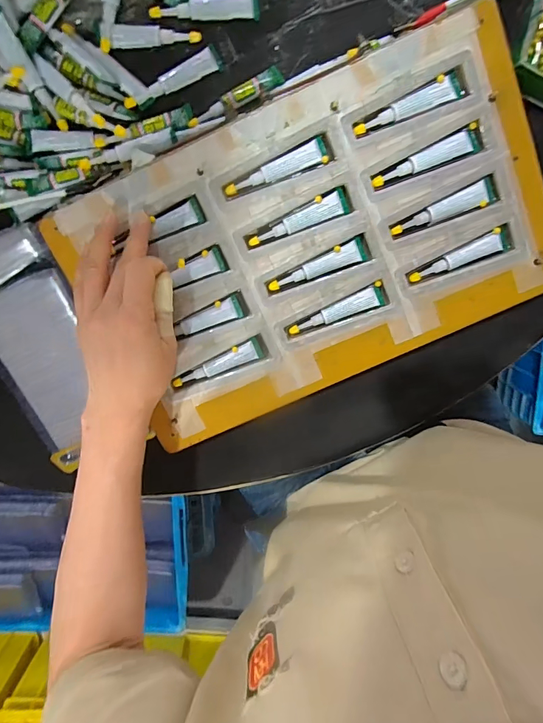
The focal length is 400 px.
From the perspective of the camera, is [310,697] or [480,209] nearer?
[310,697]

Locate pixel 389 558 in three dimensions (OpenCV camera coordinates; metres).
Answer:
(0.064, 0.107, 0.220)

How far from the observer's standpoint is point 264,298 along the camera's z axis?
1.102ft

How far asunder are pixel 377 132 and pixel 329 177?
0.050m

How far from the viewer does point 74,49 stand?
12.02 inches

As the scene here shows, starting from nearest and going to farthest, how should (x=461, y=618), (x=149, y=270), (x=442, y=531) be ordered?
(x=461, y=618) → (x=442, y=531) → (x=149, y=270)

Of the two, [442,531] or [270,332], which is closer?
[442,531]

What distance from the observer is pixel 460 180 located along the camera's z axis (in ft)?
1.046

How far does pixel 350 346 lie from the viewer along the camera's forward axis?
13.89 inches

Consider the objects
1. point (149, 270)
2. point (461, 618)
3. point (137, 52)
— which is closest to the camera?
point (461, 618)

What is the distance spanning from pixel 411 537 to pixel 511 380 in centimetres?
58.5

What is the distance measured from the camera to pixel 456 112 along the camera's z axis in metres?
0.308

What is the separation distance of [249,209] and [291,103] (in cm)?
8.4

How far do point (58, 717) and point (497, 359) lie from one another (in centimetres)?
45.1

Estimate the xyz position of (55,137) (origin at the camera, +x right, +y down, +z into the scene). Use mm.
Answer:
(-182, -189, 328)

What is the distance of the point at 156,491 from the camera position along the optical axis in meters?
0.413

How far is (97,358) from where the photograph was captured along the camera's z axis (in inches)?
11.50

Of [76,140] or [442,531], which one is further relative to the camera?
[76,140]

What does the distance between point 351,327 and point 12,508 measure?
0.615 meters

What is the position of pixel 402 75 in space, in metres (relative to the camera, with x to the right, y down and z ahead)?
(0.099, -0.217, 0.298)

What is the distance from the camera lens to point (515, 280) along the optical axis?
339 mm

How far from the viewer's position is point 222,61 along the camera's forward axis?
0.327 metres

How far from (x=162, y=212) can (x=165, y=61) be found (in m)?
0.127
